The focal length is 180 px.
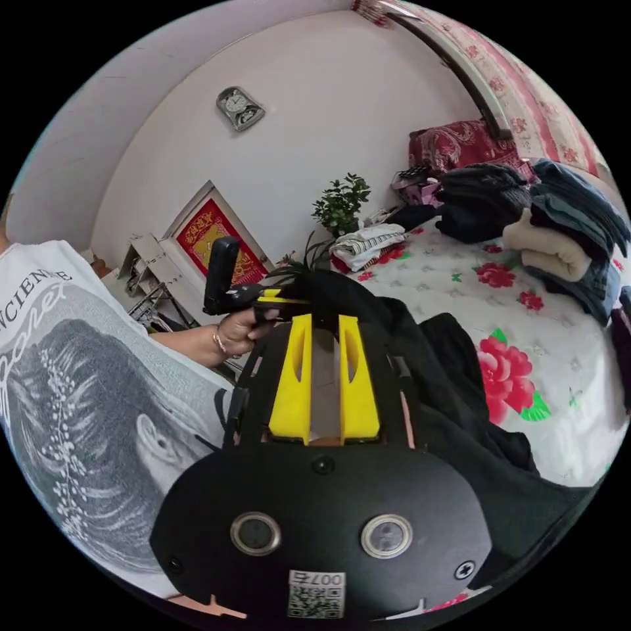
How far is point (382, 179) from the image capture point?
1285 millimetres

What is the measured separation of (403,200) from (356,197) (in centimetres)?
56.4

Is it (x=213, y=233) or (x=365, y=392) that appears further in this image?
(x=213, y=233)

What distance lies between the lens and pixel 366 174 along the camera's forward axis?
1.269 meters

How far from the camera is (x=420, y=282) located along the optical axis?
2.192 ft

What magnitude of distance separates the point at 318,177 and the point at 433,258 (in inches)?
47.95

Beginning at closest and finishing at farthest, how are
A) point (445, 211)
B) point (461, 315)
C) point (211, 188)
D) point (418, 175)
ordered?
point (461, 315), point (445, 211), point (418, 175), point (211, 188)

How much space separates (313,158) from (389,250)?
43.03 inches

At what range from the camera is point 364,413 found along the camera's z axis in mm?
64

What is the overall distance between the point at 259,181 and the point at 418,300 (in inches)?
63.08

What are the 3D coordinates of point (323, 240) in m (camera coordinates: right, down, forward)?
(0.060, -0.702, 1.527)

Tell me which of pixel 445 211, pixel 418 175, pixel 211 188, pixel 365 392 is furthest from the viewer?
pixel 211 188

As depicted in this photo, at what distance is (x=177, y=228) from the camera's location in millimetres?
1610

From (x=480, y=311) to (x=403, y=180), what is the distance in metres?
1.354

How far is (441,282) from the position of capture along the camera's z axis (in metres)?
0.604

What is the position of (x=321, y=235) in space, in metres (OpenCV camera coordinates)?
(0.043, -0.752, 1.522)

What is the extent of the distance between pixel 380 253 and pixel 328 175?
0.963m

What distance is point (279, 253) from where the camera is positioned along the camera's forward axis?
170.2cm

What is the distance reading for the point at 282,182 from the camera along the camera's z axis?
131.6 cm

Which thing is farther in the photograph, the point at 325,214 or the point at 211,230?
the point at 211,230

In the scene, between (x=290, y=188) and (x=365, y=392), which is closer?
(x=365, y=392)

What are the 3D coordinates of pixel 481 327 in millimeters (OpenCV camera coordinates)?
(463, 16, 396)

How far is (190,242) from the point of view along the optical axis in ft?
5.660
